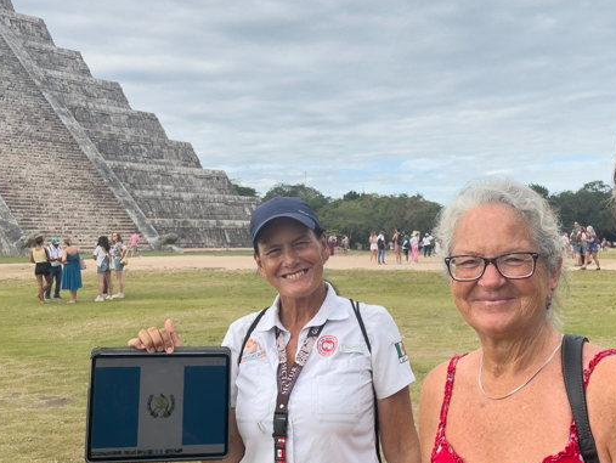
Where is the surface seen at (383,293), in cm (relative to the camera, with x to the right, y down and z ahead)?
(165, 135, 1678)

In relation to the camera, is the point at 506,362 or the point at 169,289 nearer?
the point at 506,362

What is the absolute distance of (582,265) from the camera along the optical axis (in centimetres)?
2467

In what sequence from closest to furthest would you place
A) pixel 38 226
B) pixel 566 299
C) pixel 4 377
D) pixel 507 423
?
pixel 507 423
pixel 566 299
pixel 4 377
pixel 38 226

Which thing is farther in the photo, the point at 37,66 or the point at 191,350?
the point at 37,66

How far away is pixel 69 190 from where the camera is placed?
107ft

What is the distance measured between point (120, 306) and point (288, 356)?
1277cm

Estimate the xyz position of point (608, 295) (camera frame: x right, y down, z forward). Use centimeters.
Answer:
(607, 130, 1530)

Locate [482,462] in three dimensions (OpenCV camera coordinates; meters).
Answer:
(0.45, 0.59, 1.94)

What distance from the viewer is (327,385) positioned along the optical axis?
239 centimetres

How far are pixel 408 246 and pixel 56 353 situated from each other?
89.2ft

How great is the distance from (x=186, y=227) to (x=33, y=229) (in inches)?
258

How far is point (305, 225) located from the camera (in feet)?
8.68

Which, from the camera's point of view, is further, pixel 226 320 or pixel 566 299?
pixel 226 320

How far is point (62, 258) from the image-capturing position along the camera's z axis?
55.4 ft

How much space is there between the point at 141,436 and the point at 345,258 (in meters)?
32.5

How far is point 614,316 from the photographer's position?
1235 centimetres

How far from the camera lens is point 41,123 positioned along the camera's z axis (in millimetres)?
35784

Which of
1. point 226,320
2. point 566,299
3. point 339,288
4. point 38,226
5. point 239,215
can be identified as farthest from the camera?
point 239,215

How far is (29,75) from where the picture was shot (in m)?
38.6

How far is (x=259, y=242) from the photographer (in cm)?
267

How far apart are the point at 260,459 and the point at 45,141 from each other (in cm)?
3470

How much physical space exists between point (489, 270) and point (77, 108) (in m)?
38.7
